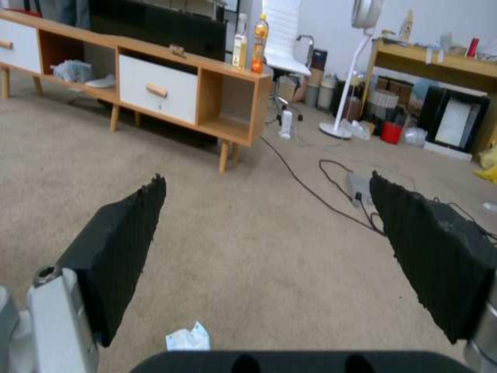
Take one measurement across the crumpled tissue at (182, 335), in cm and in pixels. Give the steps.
Real span ≈ 9.6 cm
Edge pixels: (165, 336), (209, 335)
Span in the image = sqrt((209 - 165)^2 + (336 - 335)^2) = 44 px
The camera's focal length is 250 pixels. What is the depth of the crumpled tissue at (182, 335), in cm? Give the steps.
Depth = focal length * real span / span in the image = 250 * 9.6 / 44 = 54.5 cm
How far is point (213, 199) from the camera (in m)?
1.089
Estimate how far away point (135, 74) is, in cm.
131.5
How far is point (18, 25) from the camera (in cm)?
138.7
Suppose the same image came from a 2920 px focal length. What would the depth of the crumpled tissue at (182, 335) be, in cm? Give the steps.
Depth = focal length * real span / span in the image = 2920 * 9.6 / 44 = 637.1 cm
